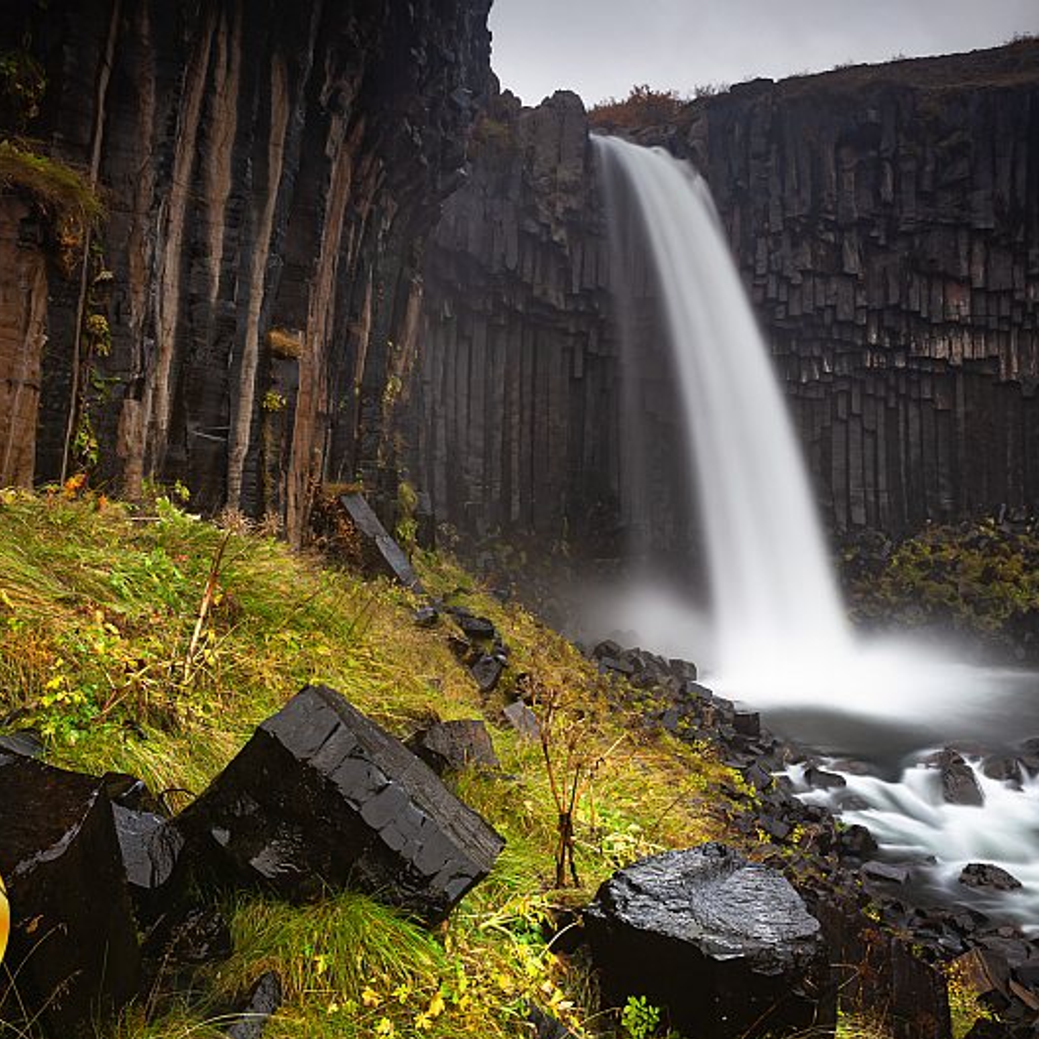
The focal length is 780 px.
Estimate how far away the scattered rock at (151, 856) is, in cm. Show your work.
Endpoints: (123, 806), (148, 923)
Physical span ≈ 37.0 cm
Span in pixels = √((148 − 123)² + (923 − 806)²) = 120 px
Distance = focal length × physical span ÷ span in pixels = 780 × 37.0 ÷ 120 = 240.5 cm
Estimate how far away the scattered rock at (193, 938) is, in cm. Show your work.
Endpoints: (143, 935), (231, 935)
Physical span ≈ 27.4 cm
Span in pixels = 231 − 143 = 88 px
Distance = focal length × physical span ÷ span in pixels = 780 × 27.4 ÷ 88 = 242.9 cm
